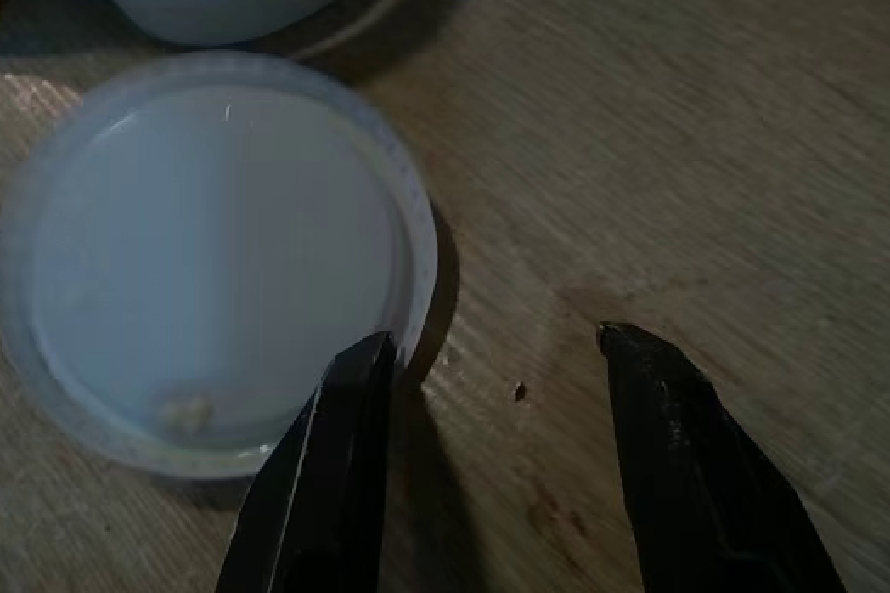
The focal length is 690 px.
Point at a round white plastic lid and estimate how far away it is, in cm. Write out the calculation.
Location: (223, 221)
Endpoints: (28, 386), (387, 125)
Size in pixels = √((387 − 28)² + (386 − 125)²) = 444 px
True size ≈ 8.0 cm
Depth = focal length × true size ÷ size in pixels = 690 × 8.0 ÷ 444 = 12.4 cm
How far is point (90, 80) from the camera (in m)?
0.168
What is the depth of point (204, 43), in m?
0.166
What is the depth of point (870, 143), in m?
0.126
